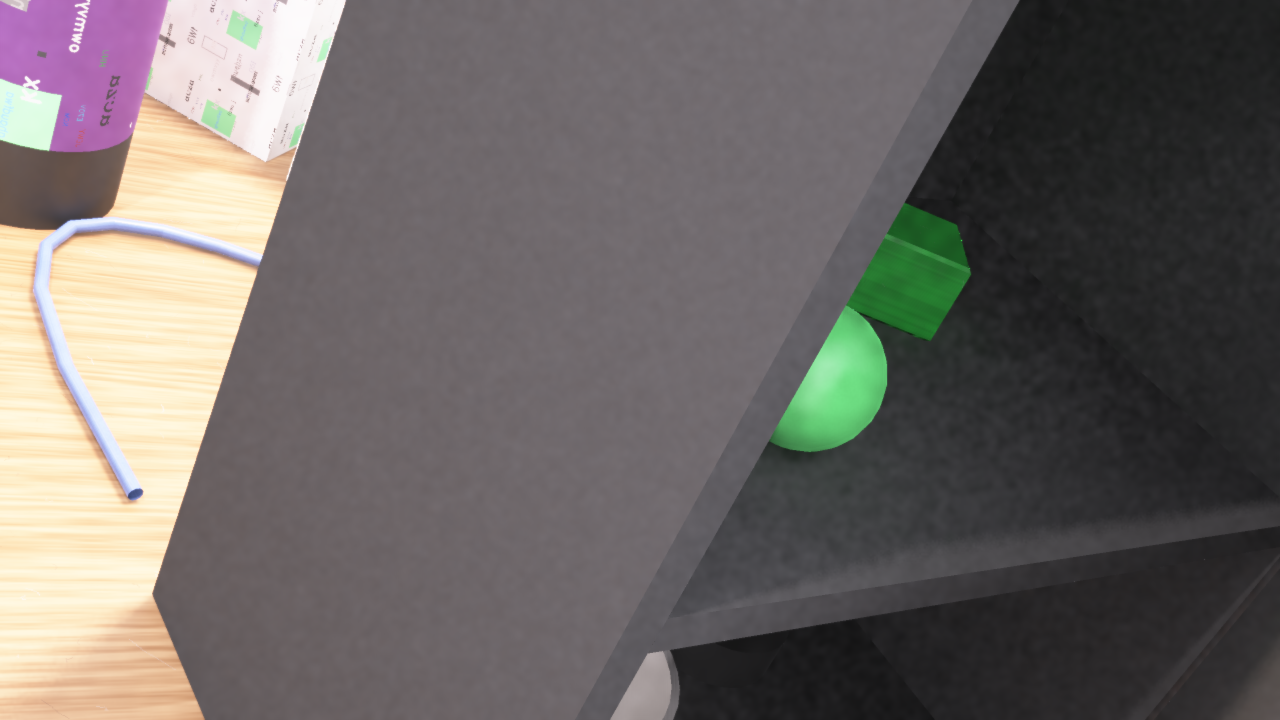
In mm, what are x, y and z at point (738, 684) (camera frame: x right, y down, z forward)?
(37, 123, 574)

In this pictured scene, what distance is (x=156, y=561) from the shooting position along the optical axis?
1.720 ft

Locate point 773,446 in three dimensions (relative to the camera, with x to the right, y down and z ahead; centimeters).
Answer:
(3.5, 2.2, 39.2)

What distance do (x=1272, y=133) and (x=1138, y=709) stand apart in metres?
0.204

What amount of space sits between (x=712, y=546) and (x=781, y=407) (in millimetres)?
67

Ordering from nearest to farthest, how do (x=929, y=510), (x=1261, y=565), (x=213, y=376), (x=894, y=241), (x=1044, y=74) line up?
(x=929, y=510) → (x=894, y=241) → (x=1261, y=565) → (x=1044, y=74) → (x=213, y=376)

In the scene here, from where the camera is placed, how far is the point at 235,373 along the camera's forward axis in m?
0.457

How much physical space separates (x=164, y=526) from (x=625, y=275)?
0.294 meters

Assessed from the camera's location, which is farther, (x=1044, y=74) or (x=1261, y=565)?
(x=1044, y=74)

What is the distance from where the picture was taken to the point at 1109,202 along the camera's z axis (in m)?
0.543

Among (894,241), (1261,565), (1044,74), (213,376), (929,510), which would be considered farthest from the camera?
(213,376)

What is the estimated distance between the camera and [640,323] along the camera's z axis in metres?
0.306

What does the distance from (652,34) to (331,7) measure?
48.8 cm

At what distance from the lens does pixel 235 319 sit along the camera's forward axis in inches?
25.89

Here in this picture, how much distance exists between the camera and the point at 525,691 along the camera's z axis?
0.339m

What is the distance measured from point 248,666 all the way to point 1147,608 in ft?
1.005

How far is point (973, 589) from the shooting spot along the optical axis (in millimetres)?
388

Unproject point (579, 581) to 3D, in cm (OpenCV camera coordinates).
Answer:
(-1.3, 4.7, 32.3)

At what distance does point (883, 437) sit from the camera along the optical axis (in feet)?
1.376

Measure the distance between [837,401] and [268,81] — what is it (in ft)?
1.568

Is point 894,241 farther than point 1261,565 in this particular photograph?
No

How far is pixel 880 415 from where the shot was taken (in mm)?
429

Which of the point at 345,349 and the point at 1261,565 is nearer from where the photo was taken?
the point at 345,349
